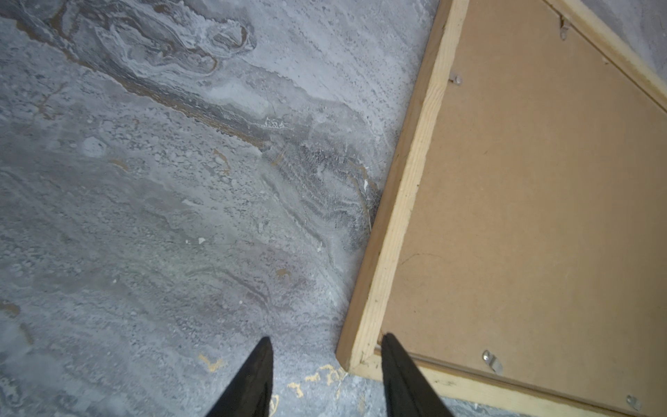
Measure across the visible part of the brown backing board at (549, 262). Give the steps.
Real size ≈ 30.6 cm
Edges: (520, 384), (601, 54)
Size in pixels = √((601 - 520)² + (384 - 54)²) = 340 px
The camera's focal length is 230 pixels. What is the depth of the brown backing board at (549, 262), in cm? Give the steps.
Depth = focal length · real size / size in pixels = 230 · 30.6 / 340 = 20.7 cm
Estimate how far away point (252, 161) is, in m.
0.147
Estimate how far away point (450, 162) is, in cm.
17.8
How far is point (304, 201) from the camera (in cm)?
15.5
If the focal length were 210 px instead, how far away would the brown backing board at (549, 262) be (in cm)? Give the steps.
Depth = focal length · real size / size in pixels = 210 · 30.6 / 340 = 18.9 cm
